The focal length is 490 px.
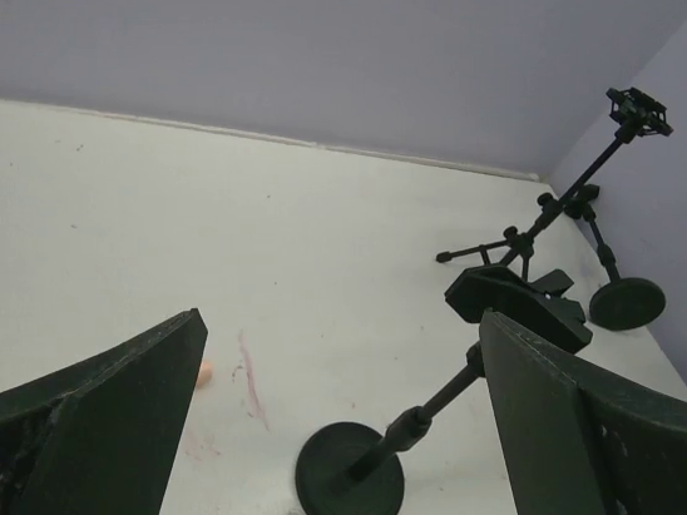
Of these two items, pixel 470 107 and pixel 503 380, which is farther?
pixel 470 107

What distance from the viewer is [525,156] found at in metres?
1.009

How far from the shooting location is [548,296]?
0.265 meters

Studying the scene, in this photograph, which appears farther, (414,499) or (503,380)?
(414,499)

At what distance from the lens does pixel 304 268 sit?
0.630 meters

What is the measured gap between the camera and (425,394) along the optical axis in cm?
57.4

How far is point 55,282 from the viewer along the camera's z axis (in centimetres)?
49.7

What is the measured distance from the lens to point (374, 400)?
0.544m

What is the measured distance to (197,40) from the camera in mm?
644

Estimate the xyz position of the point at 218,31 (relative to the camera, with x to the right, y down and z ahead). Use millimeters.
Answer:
(-161, -293, 642)

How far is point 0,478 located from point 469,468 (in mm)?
539

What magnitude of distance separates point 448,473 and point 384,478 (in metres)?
0.085

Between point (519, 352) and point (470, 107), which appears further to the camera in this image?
point (470, 107)

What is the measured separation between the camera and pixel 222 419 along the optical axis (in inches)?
18.51

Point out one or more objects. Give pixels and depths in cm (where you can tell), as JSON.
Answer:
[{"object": "peach microphone", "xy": [206, 374]}, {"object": "round-base stand", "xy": [350, 479], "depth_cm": 46.4}, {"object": "tripod stand", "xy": [515, 246], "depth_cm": 69.7}]

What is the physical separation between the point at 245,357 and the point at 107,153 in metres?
0.329

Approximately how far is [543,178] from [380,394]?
2.386 feet

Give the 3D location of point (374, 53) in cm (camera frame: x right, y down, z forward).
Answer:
(4.6, -30.2, 72.6)
